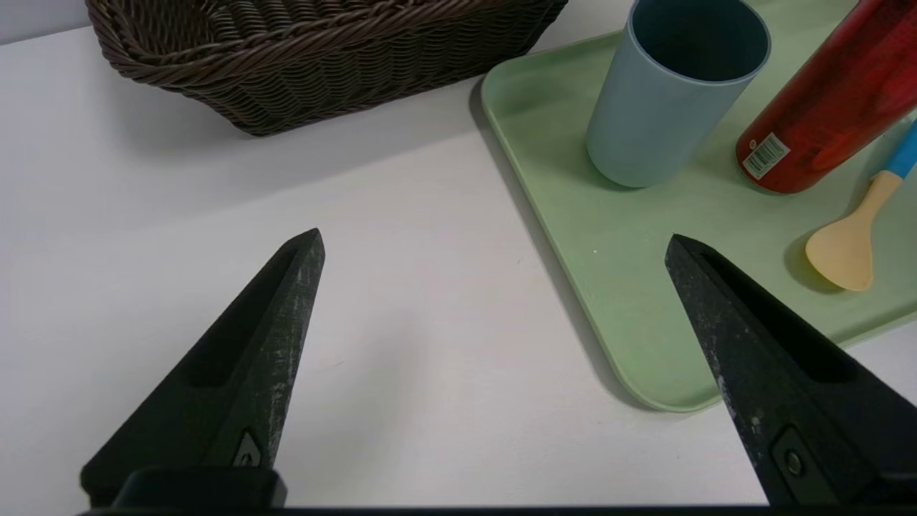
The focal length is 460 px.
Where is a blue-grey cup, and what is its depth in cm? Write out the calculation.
Pixel: (666, 107)
Edges: (609, 65), (727, 110)
Apparent size = sqrt((727 - 609)^2 + (110 - 65)^2) = 126 px
Physical size: about 6.5 cm
Depth = focal length * physical size / apparent size = 460 * 6.5 / 126 = 23.7 cm
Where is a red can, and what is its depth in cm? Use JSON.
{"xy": [831, 107], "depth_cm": 24.6}
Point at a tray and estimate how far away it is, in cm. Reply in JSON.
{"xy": [645, 323], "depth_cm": 27.4}
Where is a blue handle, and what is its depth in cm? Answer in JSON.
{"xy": [904, 155], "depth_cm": 30.5}
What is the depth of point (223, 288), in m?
0.284
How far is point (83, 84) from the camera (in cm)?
34.9
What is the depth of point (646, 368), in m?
0.263
